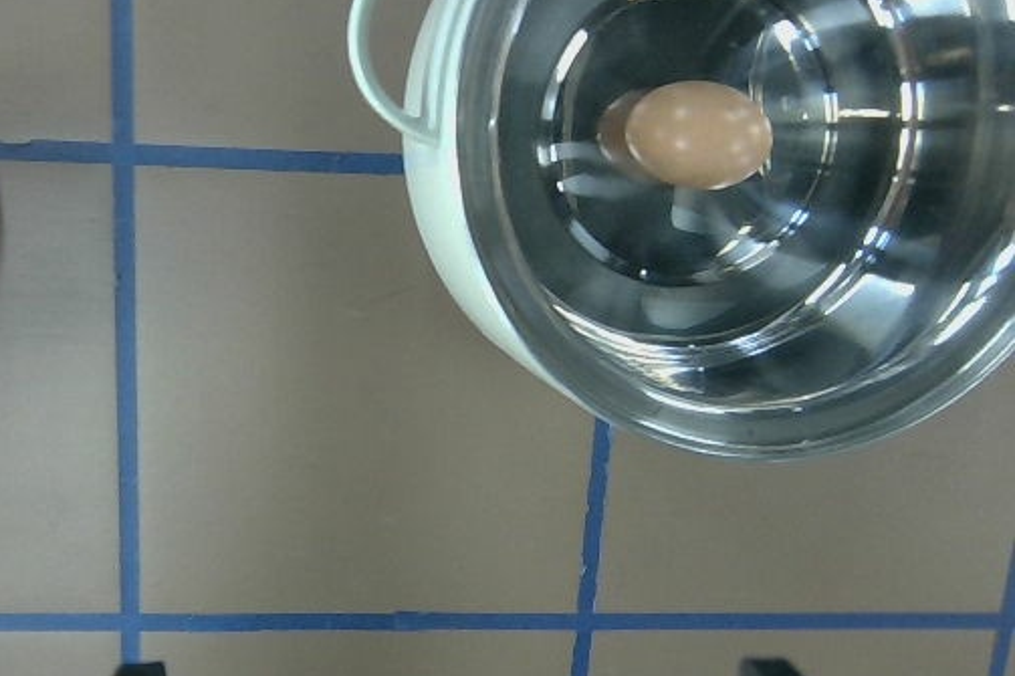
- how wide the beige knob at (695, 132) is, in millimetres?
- About 55 mm.
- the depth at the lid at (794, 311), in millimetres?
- About 396 mm.
